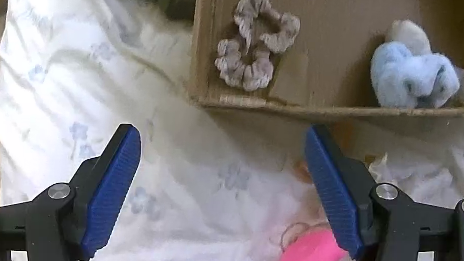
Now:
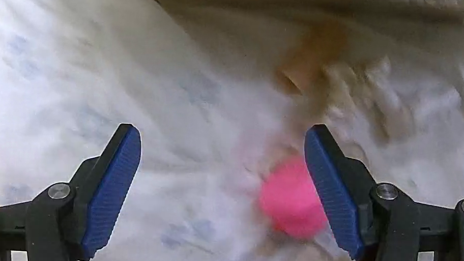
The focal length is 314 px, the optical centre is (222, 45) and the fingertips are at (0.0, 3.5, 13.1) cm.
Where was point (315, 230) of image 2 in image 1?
out of view
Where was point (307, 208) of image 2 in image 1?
out of view
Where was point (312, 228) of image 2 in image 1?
out of view
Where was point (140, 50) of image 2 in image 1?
[186, 145]
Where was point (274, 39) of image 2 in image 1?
[296, 139]
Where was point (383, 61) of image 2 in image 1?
[383, 156]
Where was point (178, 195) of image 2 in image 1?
[213, 259]
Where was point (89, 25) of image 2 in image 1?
[143, 122]
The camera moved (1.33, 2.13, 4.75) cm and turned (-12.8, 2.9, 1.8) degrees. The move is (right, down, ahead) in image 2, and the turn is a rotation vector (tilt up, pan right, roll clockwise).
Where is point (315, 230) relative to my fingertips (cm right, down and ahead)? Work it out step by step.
In image 1: out of view, so can't triangulate
Depth by eye ~ 15.1 cm
Right of the camera ~ 5.3 cm
Down from the camera ~ 10.5 cm
From the fingertips = (right, down, depth) - fingertips = (5.3, 10.5, 15.1) - (0.0, 3.5, 13.1) = (5.3, 7.0, 2.0) cm
Would the fingertips close on that exact spot? no
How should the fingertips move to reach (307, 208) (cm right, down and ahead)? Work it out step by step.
In image 1: out of view, so can't triangulate
Depth by eye ~ 14.6 cm
Right of the camera ~ 4.5 cm
Down from the camera ~ 8.6 cm
From the fingertips = (right, down, depth) - fingertips = (4.5, 8.6, 14.6) - (0.0, 3.5, 13.1) = (4.5, 5.1, 1.5) cm
Would the fingertips close on that exact spot? no
